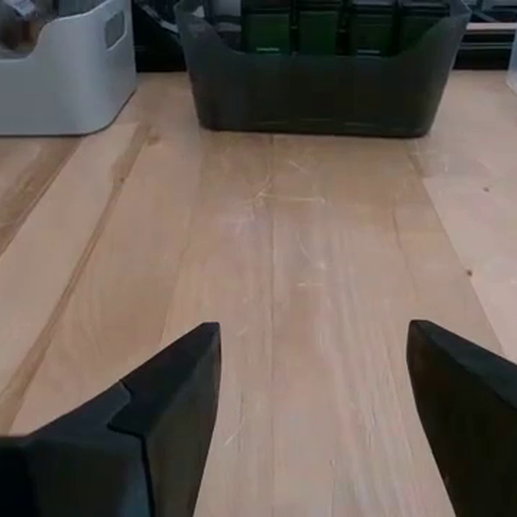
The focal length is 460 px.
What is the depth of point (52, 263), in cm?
23.2
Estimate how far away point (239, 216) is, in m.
0.26
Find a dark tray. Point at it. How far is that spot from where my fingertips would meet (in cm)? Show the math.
Where the fingertips would meet: at (312, 339), depth ≈ 10.9 cm
Dark tray: at (366, 95), depth ≈ 31.6 cm
Ahead = object depth − fingertip depth = 31.6 − 10.9 = 20.7 cm
Right of the fingertips ≈ 5.8 cm
Down from the fingertips ≈ -13.2 cm
Straight-line distance = √(ahead² + right² + down²) = √(20.7² + 5.8² + (-13.2)²) = 25.2 cm
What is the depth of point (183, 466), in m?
0.08
